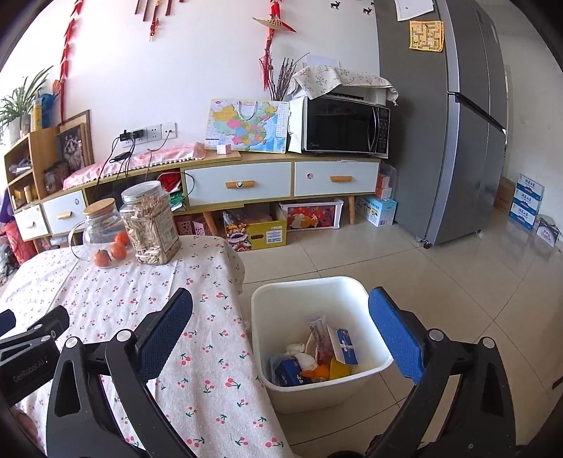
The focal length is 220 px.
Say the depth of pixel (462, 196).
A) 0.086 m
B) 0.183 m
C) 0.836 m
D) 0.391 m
C
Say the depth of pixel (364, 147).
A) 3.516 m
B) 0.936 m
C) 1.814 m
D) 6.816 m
B
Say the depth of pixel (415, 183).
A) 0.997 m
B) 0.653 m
A
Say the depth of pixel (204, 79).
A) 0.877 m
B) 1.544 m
A
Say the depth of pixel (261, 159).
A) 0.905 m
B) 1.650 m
A
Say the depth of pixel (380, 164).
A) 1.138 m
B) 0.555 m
A
